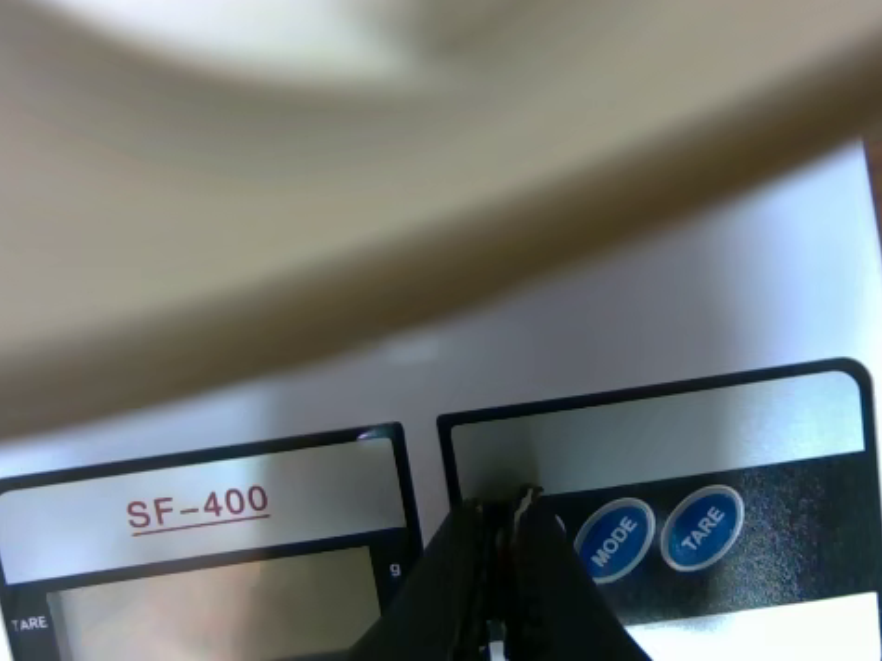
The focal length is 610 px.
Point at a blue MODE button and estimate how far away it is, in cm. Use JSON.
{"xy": [615, 537], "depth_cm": 9.6}
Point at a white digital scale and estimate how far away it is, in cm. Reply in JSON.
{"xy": [203, 528], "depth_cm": 9.5}
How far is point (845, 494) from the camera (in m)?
0.096
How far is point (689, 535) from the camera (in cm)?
9.6
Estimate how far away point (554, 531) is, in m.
0.083
